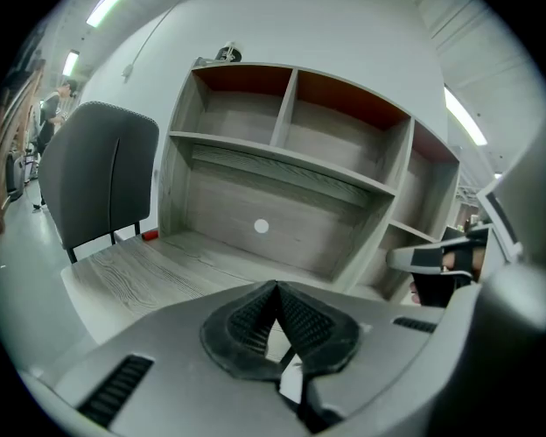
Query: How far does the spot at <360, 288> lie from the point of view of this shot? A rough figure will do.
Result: 42 centimeters
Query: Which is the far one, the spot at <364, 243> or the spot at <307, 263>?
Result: the spot at <307, 263>
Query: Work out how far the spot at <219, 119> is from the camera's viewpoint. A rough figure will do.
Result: 37 centimeters
